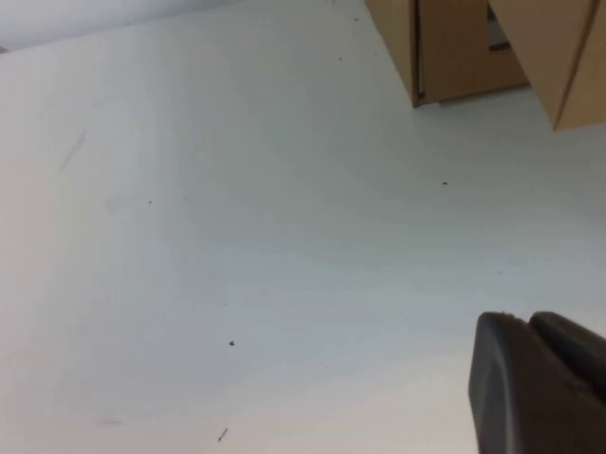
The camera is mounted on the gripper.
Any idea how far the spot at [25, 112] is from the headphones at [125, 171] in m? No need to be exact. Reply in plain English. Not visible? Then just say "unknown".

unknown

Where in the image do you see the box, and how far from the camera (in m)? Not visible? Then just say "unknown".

[464, 57], 0.40 metres

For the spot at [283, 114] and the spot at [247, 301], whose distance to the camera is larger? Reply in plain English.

From the camera's viewpoint, the farther of the spot at [283, 114] and the spot at [247, 301] is the spot at [283, 114].

